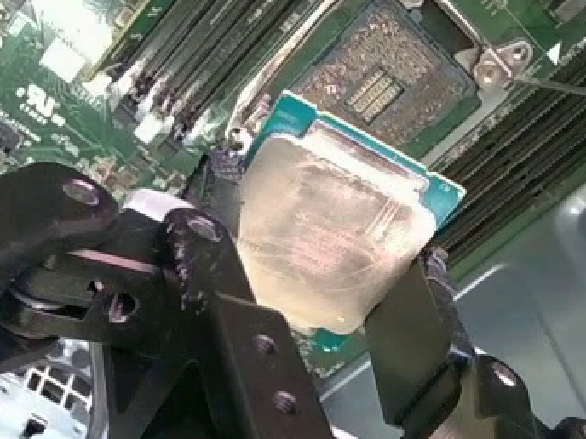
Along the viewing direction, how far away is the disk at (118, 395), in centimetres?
I can't spot any disk.
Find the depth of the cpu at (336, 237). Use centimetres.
14.5 cm
